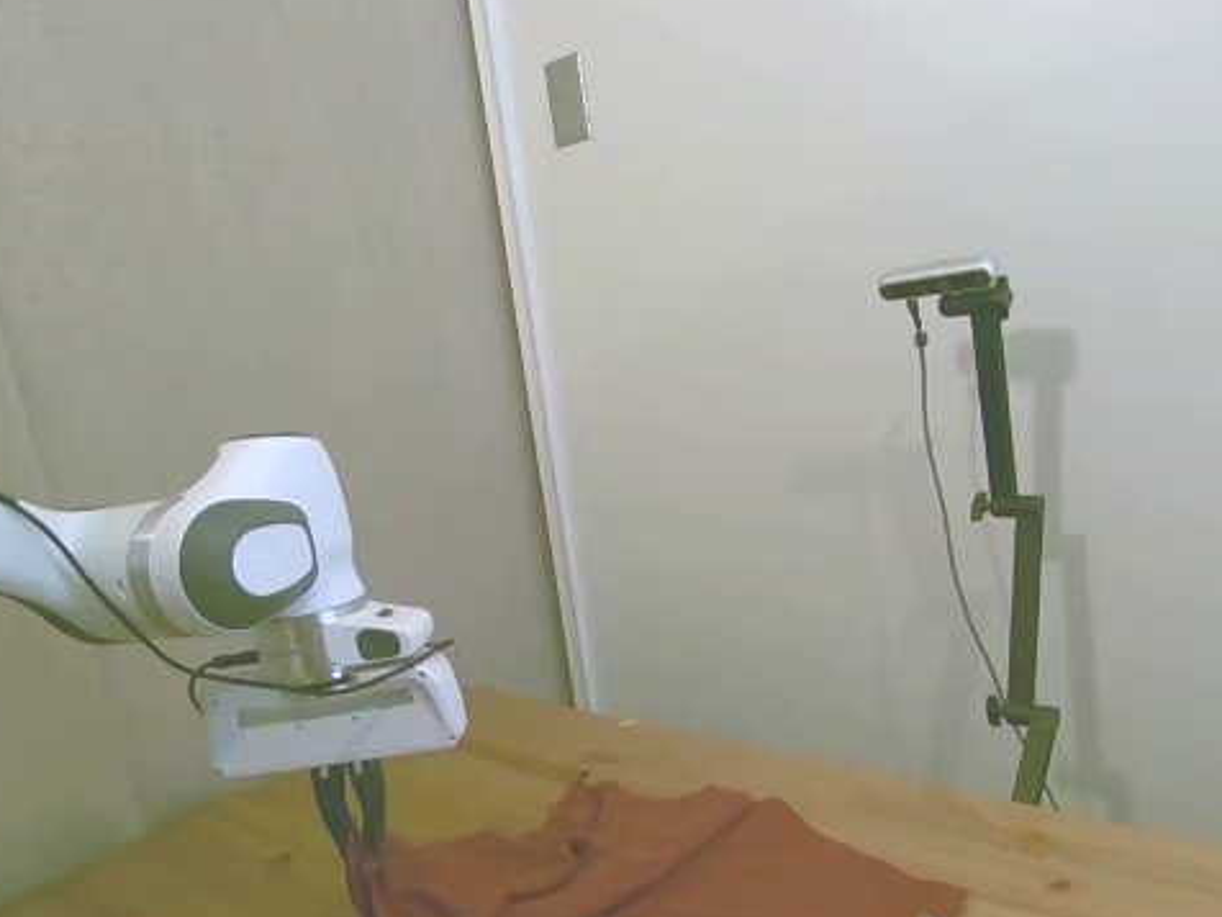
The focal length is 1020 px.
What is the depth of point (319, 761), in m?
0.78
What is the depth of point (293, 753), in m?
0.78
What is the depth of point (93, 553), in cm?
67.2
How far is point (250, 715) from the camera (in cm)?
78.1
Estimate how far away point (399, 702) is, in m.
0.77
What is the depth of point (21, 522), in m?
0.65
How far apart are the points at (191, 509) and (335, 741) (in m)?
0.22
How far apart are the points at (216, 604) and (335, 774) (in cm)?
20.2
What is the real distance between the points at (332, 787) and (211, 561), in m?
0.23
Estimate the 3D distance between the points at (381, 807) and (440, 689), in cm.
12.4
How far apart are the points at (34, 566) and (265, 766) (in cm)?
22.5
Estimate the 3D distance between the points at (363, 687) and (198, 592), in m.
0.17
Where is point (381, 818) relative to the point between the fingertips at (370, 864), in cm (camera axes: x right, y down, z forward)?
1.0, -3.9, -0.7
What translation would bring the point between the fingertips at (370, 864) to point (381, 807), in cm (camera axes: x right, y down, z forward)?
1.0, -4.7, -0.8
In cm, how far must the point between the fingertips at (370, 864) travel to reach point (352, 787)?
7.2
